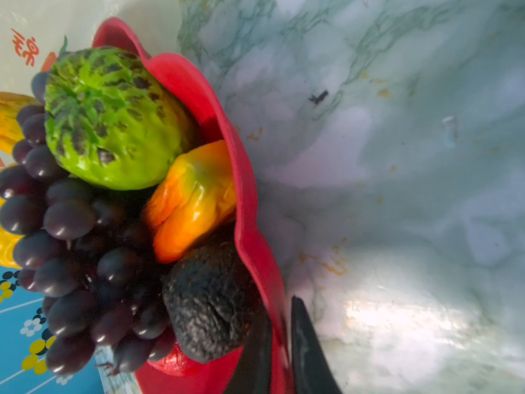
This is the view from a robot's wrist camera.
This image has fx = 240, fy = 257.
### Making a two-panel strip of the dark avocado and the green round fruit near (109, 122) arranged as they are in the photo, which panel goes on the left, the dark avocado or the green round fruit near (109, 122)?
the green round fruit

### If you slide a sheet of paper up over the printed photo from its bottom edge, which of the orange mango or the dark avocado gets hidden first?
the dark avocado

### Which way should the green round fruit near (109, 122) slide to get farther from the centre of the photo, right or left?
left

